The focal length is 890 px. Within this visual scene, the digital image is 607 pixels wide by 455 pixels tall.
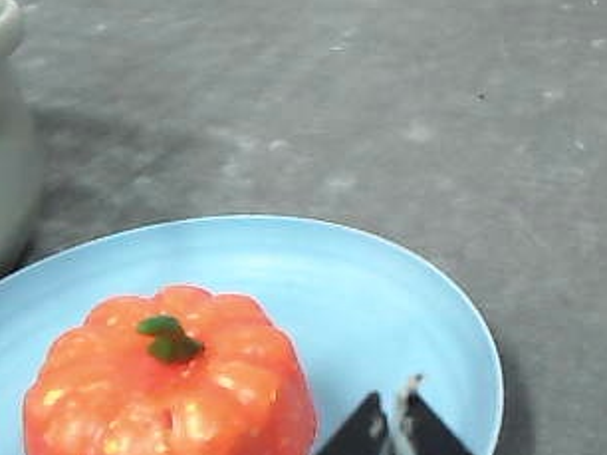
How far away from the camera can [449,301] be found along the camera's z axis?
31.2 centimetres

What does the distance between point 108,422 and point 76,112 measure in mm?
330

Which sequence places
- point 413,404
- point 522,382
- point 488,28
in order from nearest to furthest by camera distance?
point 413,404, point 522,382, point 488,28

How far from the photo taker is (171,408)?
0.23 meters

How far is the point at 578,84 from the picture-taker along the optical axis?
502 millimetres

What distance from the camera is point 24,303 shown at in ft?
1.12

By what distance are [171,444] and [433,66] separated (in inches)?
14.54

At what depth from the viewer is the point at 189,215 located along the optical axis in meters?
0.42

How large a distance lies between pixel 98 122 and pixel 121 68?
0.251ft

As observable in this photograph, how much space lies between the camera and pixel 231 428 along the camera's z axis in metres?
0.23

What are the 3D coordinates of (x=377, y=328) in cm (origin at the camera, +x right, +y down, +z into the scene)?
(2.7, 3.7, 32.5)

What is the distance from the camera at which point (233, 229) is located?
36.6 cm

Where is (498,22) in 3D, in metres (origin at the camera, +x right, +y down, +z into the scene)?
(0.131, -0.138, 0.596)

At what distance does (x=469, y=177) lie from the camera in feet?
1.40

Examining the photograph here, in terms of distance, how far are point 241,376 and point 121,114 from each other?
12.39 inches

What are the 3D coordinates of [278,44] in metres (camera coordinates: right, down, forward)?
(-0.016, -0.121, 0.597)

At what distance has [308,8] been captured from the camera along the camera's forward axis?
0.65 m

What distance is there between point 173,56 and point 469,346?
1.177ft

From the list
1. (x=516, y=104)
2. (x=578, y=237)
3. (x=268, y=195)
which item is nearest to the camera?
(x=578, y=237)

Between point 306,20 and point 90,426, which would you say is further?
point 306,20

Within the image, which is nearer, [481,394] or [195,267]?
[481,394]

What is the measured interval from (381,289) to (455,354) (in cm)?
4.5

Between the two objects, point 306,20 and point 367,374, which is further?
point 306,20
